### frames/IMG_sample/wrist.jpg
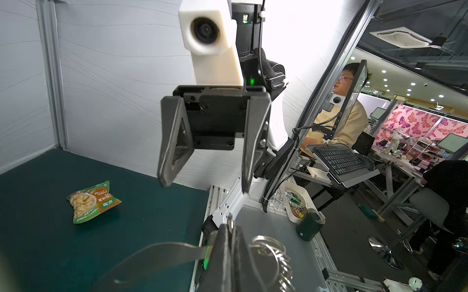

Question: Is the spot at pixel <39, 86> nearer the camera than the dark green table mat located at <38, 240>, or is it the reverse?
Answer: The dark green table mat located at <38, 240>.

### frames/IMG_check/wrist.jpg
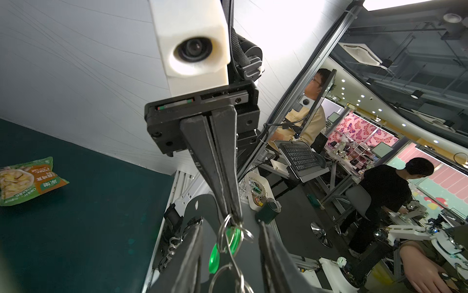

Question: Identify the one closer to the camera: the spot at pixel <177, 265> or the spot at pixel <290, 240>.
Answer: The spot at pixel <177, 265>.

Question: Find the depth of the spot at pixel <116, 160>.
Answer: 27.3 inches.

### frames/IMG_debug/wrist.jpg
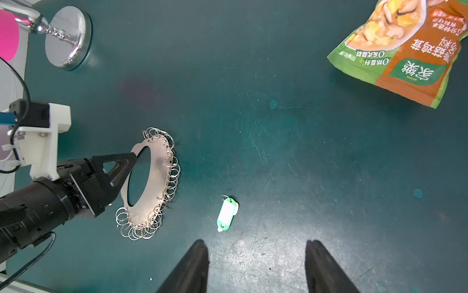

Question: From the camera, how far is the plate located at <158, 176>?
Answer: 15.3 inches.

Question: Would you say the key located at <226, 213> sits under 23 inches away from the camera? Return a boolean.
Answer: True

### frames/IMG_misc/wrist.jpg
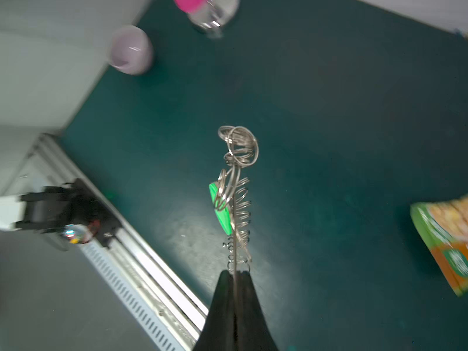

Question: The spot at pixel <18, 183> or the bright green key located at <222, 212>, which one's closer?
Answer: The bright green key located at <222, 212>.

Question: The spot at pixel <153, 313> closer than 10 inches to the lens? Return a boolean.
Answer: False

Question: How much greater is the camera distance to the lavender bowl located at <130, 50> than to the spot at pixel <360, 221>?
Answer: 7.7 inches.

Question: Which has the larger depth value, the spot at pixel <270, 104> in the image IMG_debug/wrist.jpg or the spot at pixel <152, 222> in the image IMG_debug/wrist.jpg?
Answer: The spot at pixel <152, 222> in the image IMG_debug/wrist.jpg.

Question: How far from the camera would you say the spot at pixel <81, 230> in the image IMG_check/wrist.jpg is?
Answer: 18.2 inches.

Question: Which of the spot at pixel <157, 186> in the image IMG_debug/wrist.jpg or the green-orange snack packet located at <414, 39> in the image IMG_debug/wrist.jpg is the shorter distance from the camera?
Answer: The green-orange snack packet located at <414, 39> in the image IMG_debug/wrist.jpg.

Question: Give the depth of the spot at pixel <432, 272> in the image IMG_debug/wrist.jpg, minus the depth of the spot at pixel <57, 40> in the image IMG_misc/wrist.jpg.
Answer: -12.8 inches.

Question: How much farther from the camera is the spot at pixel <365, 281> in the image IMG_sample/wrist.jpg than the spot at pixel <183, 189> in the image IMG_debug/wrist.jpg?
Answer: 11.2 inches.

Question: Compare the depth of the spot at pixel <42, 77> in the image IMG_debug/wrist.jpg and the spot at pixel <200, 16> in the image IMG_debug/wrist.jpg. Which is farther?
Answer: The spot at pixel <42, 77> in the image IMG_debug/wrist.jpg.

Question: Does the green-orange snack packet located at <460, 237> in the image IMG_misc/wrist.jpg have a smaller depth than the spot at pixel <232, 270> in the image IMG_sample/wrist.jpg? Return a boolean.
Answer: False

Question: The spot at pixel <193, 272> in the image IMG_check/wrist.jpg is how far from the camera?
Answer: 2.9 inches.

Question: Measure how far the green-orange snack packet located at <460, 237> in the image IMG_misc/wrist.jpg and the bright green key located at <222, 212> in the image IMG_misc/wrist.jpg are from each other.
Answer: 17.4 inches.

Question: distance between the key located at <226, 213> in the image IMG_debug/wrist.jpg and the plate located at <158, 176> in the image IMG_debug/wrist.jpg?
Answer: 6.1 inches.

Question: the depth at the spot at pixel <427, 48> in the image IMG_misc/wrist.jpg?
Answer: 16.4 inches.

